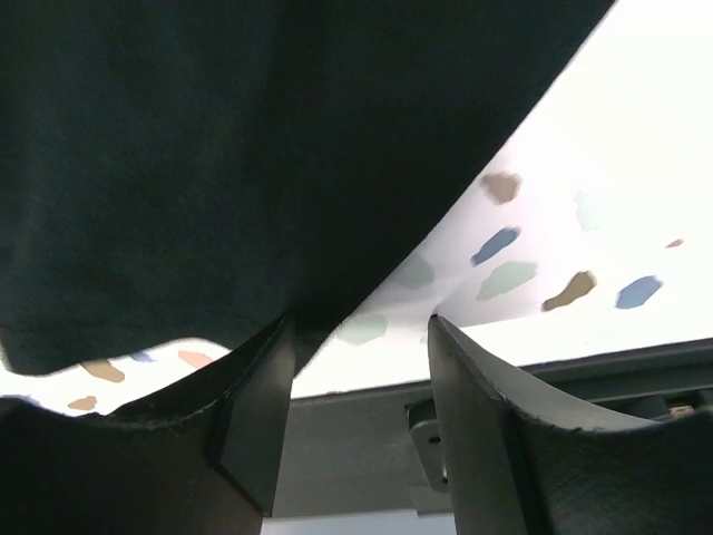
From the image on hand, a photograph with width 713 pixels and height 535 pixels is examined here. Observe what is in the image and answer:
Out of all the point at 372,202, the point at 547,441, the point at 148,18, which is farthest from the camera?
the point at 372,202

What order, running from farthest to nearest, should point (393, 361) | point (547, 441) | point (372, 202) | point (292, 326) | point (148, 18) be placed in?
point (393, 361) → point (292, 326) → point (372, 202) → point (148, 18) → point (547, 441)

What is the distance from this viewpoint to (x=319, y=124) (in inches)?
3.94

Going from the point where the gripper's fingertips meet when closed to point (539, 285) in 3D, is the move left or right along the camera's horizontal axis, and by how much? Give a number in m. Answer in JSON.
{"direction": "right", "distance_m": 0.056}

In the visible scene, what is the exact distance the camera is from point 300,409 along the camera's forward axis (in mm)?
183

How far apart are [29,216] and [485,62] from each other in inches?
4.69

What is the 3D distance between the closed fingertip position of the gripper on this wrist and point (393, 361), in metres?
0.023

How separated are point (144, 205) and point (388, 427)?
5.23 inches

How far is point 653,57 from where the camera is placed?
3.61 inches

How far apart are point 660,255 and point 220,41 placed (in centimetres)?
12.9

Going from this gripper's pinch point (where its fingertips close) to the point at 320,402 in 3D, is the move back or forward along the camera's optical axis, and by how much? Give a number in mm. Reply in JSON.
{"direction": "forward", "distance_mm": 30}

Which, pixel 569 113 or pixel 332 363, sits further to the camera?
pixel 332 363

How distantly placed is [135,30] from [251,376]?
7.3 cm

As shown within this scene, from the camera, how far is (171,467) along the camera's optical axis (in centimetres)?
5.6

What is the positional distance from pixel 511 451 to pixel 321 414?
12.9cm

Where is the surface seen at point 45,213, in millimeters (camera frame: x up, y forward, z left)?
(16, 113, 84)

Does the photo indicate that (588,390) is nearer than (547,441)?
No

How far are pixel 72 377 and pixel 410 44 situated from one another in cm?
17.6

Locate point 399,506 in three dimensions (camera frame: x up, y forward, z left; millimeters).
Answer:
(-133, 250, -19)

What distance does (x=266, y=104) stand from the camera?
0.317 ft

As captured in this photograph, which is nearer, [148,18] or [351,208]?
[148,18]

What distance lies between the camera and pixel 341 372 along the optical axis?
169 millimetres

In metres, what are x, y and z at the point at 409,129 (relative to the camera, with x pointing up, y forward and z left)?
(0.033, 0.101, -0.010)

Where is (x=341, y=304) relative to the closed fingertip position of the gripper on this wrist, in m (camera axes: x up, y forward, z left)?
(0.008, -0.007, 0.006)

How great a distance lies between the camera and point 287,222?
0.119 m

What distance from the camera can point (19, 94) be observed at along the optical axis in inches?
3.68

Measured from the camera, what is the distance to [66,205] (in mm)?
112
